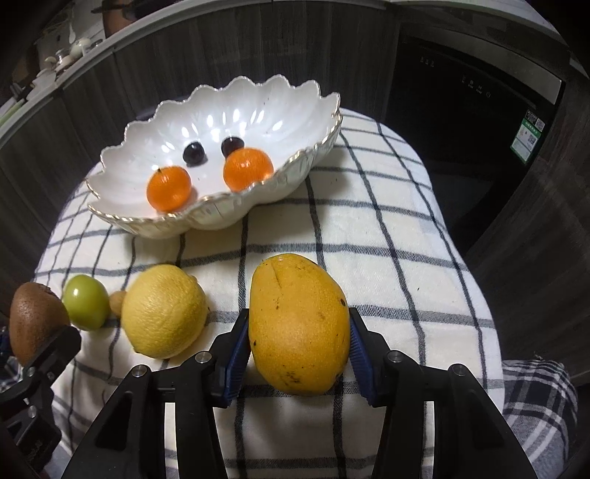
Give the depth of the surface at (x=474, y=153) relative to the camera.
about 752 mm
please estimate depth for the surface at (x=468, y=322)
about 139 mm
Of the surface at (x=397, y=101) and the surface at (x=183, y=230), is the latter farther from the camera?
nope
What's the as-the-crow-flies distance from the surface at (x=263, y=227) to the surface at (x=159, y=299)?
about 110 mm
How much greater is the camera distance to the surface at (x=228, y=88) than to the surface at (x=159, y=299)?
about 158 mm
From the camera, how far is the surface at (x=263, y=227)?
about 195 mm
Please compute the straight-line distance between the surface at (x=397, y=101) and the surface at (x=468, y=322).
about 805 mm
